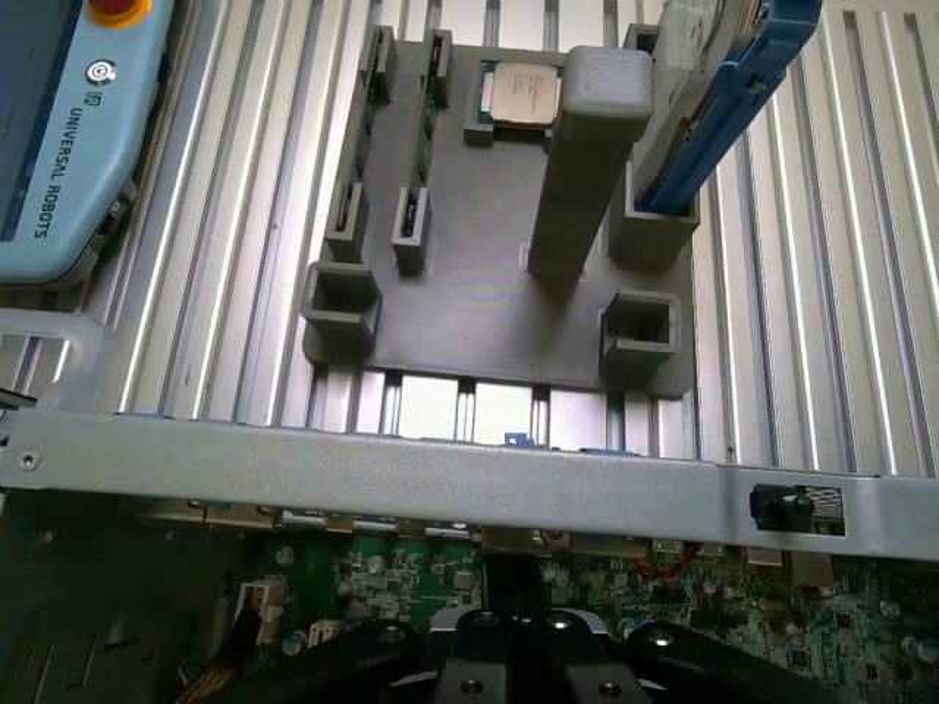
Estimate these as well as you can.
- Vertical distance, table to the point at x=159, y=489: 6.8 inches
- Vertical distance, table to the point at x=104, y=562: 4.9 inches
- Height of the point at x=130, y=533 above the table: 4.6 inches
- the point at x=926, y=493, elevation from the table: 6.8 inches
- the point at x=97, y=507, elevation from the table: 5.3 inches
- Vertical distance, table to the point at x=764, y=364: 0.0 inches
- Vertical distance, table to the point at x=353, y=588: 0.7 inches
